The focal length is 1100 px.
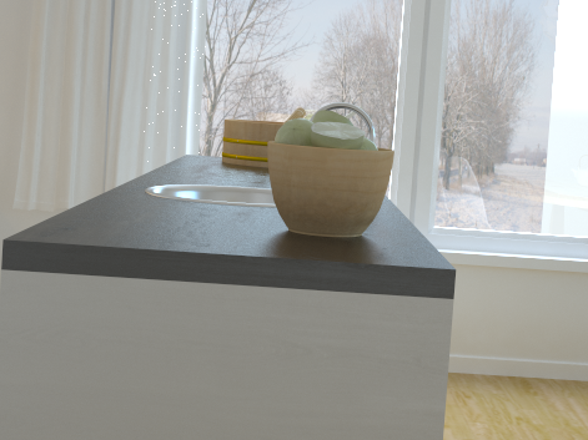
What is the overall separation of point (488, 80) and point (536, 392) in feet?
4.55

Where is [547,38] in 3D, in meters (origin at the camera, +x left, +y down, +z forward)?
(-1.14, -0.82, 4.92)

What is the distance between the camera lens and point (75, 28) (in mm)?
4736

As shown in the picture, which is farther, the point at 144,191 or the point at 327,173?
the point at 144,191

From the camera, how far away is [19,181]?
15.8ft

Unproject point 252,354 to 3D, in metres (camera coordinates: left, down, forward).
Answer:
(0.05, 0.18, 1.49)

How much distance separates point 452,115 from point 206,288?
11.9ft

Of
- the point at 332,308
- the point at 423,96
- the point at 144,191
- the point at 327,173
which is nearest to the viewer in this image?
the point at 332,308

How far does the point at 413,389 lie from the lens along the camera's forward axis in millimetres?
1490

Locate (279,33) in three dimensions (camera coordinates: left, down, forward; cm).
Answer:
(7, -84, 492)

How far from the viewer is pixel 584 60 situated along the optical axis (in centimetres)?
492

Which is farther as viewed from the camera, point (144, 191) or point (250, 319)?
point (144, 191)

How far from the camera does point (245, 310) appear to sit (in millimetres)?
1480

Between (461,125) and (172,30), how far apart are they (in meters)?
1.35

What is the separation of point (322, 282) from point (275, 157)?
323 millimetres

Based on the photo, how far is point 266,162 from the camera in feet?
11.3

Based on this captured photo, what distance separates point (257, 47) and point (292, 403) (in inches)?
141

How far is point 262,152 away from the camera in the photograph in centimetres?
343

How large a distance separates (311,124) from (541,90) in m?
3.39

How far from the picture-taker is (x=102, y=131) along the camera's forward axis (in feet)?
15.7

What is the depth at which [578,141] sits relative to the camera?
4.96 meters

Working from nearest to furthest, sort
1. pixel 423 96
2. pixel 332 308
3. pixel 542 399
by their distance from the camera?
pixel 332 308, pixel 542 399, pixel 423 96

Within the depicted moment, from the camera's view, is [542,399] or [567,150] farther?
[567,150]
